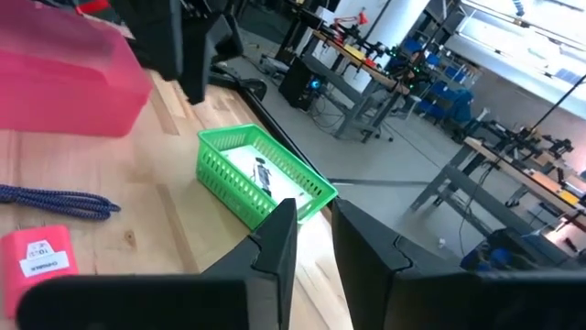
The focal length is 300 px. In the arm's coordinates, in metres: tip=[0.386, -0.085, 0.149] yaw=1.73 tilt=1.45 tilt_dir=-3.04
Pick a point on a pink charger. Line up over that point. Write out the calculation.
Pink charger: at (37, 259)
Where the gripper would land: below the picture
Offset right in the picture ≈ -0.117 m
Offset up in the picture ≈ 0.039 m
Picture right, in the arm's axes = (cos(yaw), sin(yaw)) = (cos(1.73), sin(1.73)) = (-0.159, 0.987)
Picture up, in the arm's axes = (-sin(yaw), cos(yaw)) = (-0.987, -0.159)
Move = offset right * picture right + offset up * picture up = -0.117 * (-0.159, 0.987) + 0.039 * (-0.987, -0.159) = (-0.020, -0.122) m
Target = tip + move = (0.386, -0.085) + (-0.020, -0.122) = (0.366, -0.207) m
Length of the move = sqrt((-0.020)^2 + (-0.122)^2) = 0.124 m
Lined up before the move (within 0.02 m)? 0.124 >= 0.02, so no
